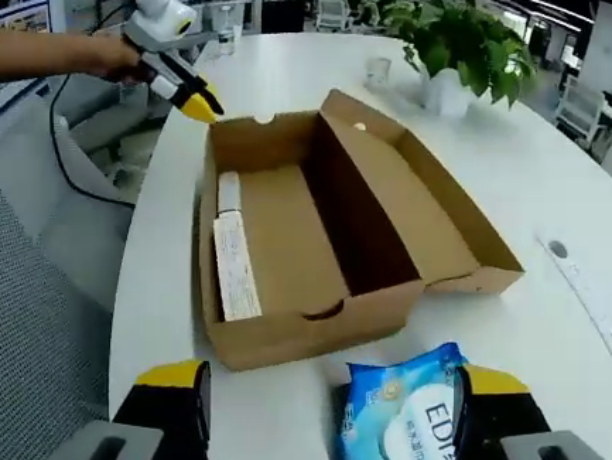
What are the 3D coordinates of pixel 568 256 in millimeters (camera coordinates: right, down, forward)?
(402, 44, 328)

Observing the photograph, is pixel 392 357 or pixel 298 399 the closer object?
pixel 298 399

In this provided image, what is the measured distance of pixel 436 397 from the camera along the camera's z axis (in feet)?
0.610

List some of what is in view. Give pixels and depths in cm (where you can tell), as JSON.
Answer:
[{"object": "blue soft pack", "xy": [400, 443], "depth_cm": 16.3}, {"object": "mesh chair", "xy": [0, 289]}, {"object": "white table", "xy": [601, 217]}, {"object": "shoe box", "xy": [304, 273], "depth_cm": 30.6}]

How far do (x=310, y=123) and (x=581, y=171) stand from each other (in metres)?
0.731

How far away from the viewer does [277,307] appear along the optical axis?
0.277 meters

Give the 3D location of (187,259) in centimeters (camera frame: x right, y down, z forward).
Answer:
(-13.4, 3.3, 31.8)

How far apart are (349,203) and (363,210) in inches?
1.36

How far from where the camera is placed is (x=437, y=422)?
0.171 metres

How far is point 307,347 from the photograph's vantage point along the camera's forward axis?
22.3cm

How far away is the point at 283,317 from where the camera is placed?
18.0 centimetres

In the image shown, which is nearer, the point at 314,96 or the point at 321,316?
the point at 321,316

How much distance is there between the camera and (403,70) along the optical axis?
936 millimetres

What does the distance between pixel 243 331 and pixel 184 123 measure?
20.44 inches

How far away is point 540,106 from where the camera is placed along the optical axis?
2815 mm

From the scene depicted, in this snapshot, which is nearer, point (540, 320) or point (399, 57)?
point (540, 320)

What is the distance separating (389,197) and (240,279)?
0.522 feet

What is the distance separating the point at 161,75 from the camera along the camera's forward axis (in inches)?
11.48
